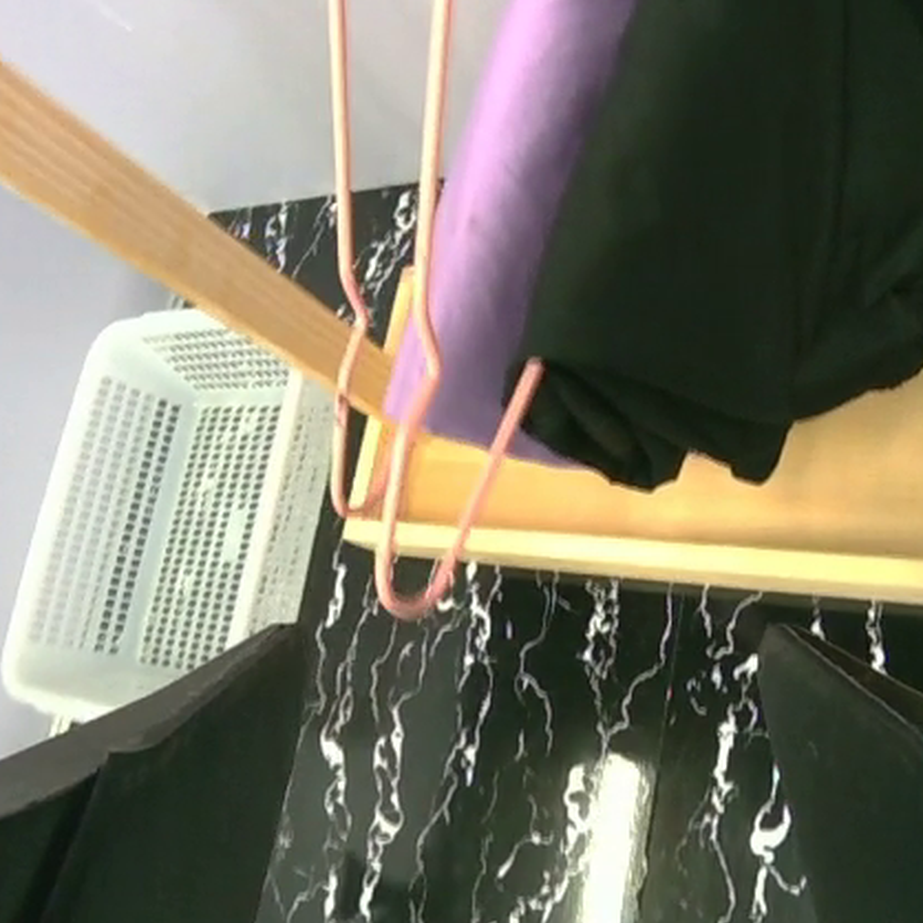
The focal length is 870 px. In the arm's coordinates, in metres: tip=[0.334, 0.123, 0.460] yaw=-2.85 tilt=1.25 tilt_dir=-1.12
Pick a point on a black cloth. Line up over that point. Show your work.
Black cloth: at (736, 151)
Spot straight below the gripper: (847, 779)
Offset right in the image ≈ 0.023 m, ignoring height (the point only appears left of the landing spot because of the viewpoint)
Offset up in the image ≈ 0.215 m
Image right, in the arm's axes = (cos(yaw), sin(yaw)) = (cos(-2.85), sin(-2.85)) = (-0.958, -0.287)
Image up, in the arm's axes = (-sin(yaw), cos(yaw)) = (0.287, -0.958)
Move = offset right · image right + offset up · image up = 0.023 · (-0.958, -0.287) + 0.215 · (0.287, -0.958) = (0.040, -0.213) m
Goal = tip + move = (0.334, 0.123) + (0.040, -0.213) = (0.374, -0.090) m
Length of the move = √(0.040² + (-0.213)²) = 0.217 m
Lined up already (within 0.02 m)? 0.217 ≥ 0.02, so no
